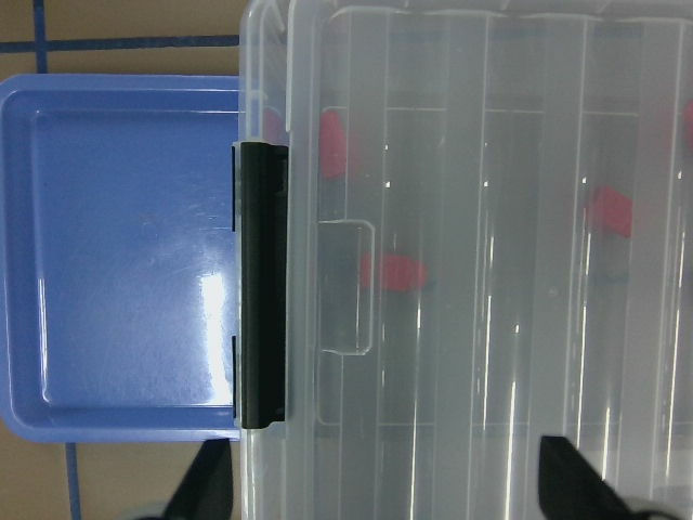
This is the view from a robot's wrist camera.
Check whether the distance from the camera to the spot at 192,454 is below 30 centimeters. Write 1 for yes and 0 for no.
0
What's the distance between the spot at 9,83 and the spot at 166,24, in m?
Straight line: 0.146 meters.
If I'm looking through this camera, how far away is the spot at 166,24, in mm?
Roughly 462 millimeters.
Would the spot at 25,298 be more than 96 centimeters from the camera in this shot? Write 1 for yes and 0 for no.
0
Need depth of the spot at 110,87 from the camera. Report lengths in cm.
It's 44.2 centimeters away.
